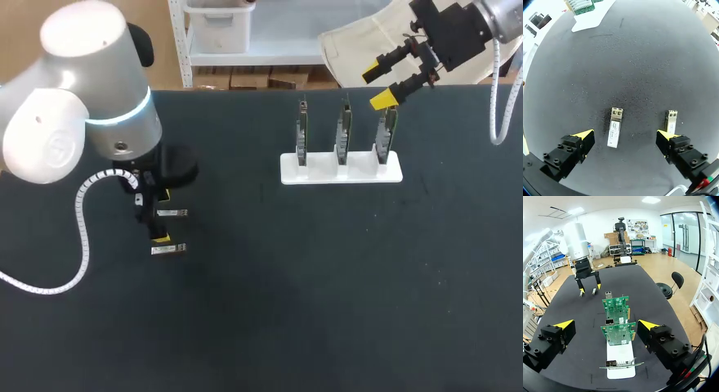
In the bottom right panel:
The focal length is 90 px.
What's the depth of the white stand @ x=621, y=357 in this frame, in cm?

20.8 centimeters

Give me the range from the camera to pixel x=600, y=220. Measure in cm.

246.1 centimeters

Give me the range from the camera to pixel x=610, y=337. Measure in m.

0.181 meters

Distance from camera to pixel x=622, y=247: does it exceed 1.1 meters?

yep

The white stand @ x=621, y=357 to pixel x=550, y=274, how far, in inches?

148.5 inches

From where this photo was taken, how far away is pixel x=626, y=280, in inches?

21.7 inches

